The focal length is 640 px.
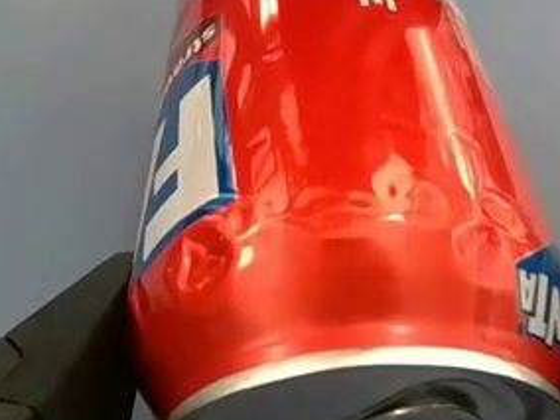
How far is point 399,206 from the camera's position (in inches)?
2.93

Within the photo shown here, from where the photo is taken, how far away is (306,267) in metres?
0.072

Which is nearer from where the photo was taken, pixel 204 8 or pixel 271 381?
pixel 271 381

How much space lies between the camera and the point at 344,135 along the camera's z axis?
80 millimetres

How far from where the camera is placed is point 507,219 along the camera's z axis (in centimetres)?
7.8

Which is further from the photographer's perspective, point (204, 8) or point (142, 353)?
point (204, 8)

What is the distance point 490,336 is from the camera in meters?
0.072

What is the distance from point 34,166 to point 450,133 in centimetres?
11.0

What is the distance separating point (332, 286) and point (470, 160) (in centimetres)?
2.5

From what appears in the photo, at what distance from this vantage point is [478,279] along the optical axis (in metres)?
0.073

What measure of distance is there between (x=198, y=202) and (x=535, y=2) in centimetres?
13.9

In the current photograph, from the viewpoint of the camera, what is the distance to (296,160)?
79 millimetres

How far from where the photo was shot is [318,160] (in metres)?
0.079

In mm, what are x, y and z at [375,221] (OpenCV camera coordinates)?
(11, 1, 73)

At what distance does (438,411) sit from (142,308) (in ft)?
0.126

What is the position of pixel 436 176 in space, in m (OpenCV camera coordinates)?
(0.019, -0.004, 0.077)

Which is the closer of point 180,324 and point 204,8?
point 180,324

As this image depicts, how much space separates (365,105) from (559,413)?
4.6 centimetres

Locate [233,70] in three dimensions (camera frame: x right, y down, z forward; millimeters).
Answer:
(-7, -20, 92)

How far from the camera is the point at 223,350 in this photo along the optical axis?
71 millimetres
